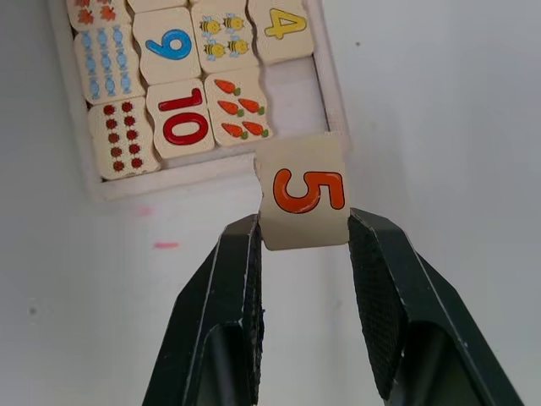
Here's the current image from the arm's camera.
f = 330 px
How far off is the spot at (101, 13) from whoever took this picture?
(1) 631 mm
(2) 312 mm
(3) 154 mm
3
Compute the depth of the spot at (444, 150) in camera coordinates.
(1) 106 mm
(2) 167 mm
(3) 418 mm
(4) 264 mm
2
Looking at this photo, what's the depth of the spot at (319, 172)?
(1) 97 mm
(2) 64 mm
1
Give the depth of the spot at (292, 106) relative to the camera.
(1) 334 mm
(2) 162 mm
2
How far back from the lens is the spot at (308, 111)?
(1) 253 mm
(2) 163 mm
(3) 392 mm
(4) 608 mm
2
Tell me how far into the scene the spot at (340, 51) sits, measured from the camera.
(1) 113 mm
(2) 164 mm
2
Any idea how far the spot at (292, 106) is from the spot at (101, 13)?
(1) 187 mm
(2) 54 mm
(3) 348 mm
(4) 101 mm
4
